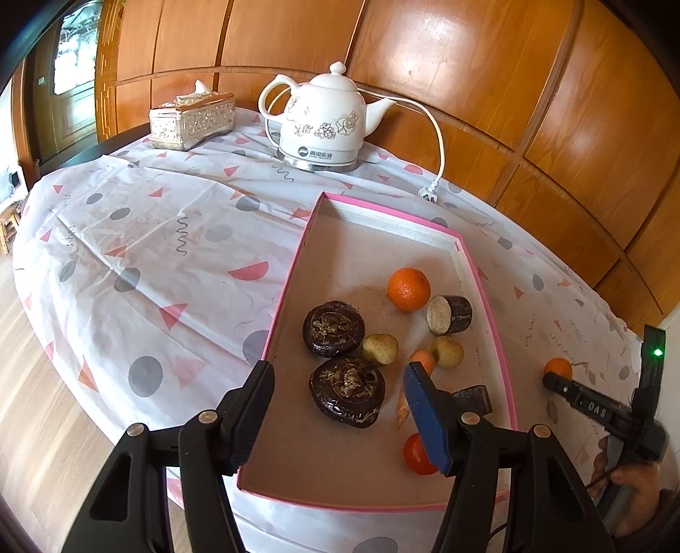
Input: Taking 40 cm as the threshold, is point (376,356) beyond it from the camera?
Output: no
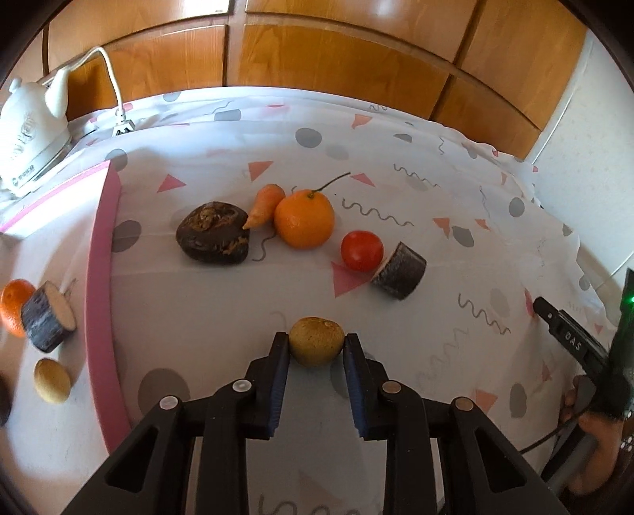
Input: Taking 17 cm as the threshold, is point (511,248) beyond it from the camera?
Output: yes
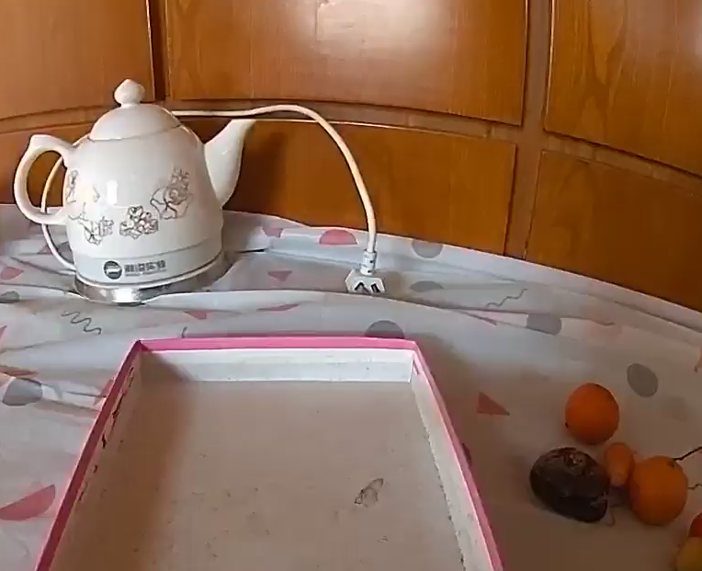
Input: Taking 67 cm as the threshold, is point (329,323) beyond it from the camera?
Output: no
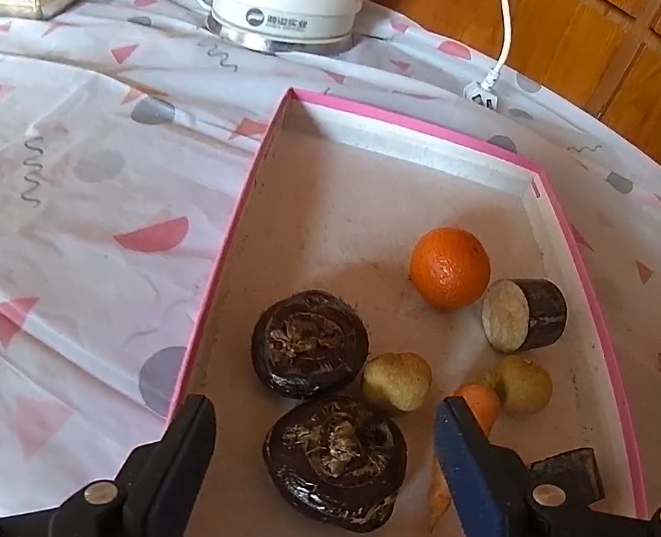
Input: Taking 20 cm as the threshold, is point (132,6) beyond it from the camera?
Output: yes
